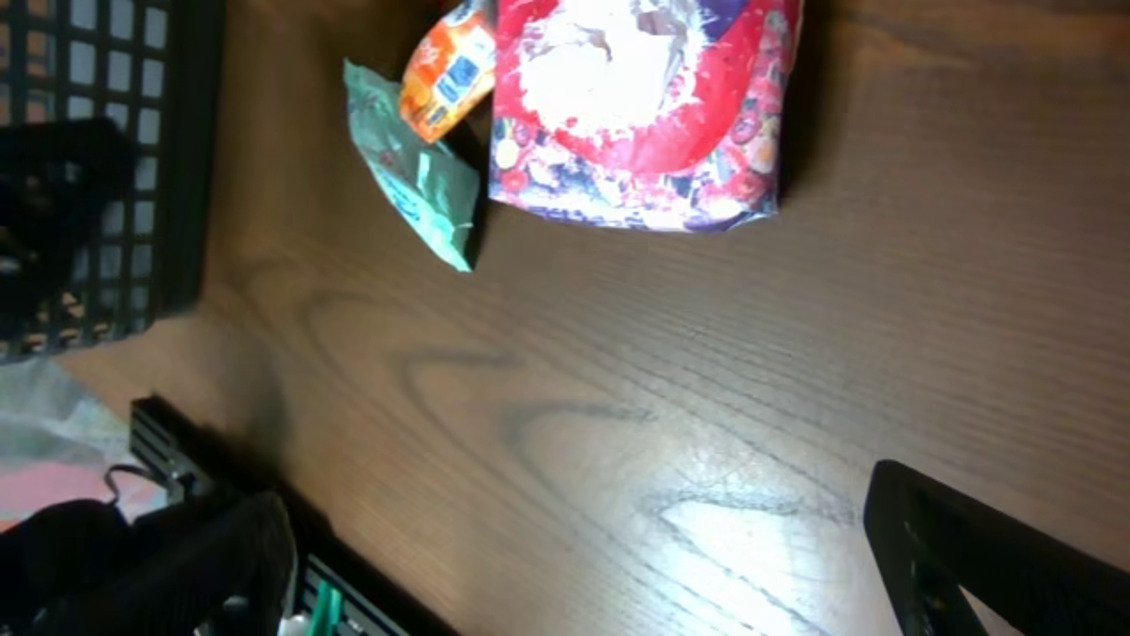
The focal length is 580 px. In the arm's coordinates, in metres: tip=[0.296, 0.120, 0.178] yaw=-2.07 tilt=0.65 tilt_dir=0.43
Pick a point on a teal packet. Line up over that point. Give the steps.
Teal packet: at (429, 184)
Going straight down, the gripper lands at: (781, 375)
Error right in the image ≈ -0.164 m
Error up in the image ≈ 0.090 m
Image right, in the arm's axes = (cos(yaw), sin(yaw)) = (cos(-2.07), sin(-2.07)) = (-0.479, -0.878)
Image up, in the arm's axes = (-sin(yaw), cos(yaw)) = (0.878, -0.479)
Move = error right * image right + error up * image up = -0.164 * (-0.479, -0.878) + 0.090 * (0.878, -0.479) = (0.158, 0.101) m
Goal = tip + move = (0.296, 0.120) + (0.158, 0.101) = (0.454, 0.221) m
Length of the move = sqrt(0.158^2 + 0.101^2) = 0.188 m
Lined up to begin with (within 0.02 m)? 0.188 >= 0.02, so no
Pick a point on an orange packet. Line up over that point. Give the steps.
Orange packet: at (449, 73)
Going straight down, the gripper lands at: (781, 375)
Error right in the image ≈ -0.152 m
Error up in the image ≈ 0.145 m
Image right, in the arm's axes = (cos(yaw), sin(yaw)) = (cos(-2.07), sin(-2.07)) = (-0.479, -0.878)
Image up, in the arm's axes = (-sin(yaw), cos(yaw)) = (0.878, -0.479)
Move = error right * image right + error up * image up = -0.152 * (-0.479, -0.878) + 0.145 * (0.878, -0.479) = (0.200, 0.064) m
Goal = tip + move = (0.296, 0.120) + (0.200, 0.064) = (0.496, 0.184) m
Length of the move = sqrt(0.200^2 + 0.064^2) = 0.210 m
Lined up to begin with (within 0.02 m)? 0.210 >= 0.02, so no
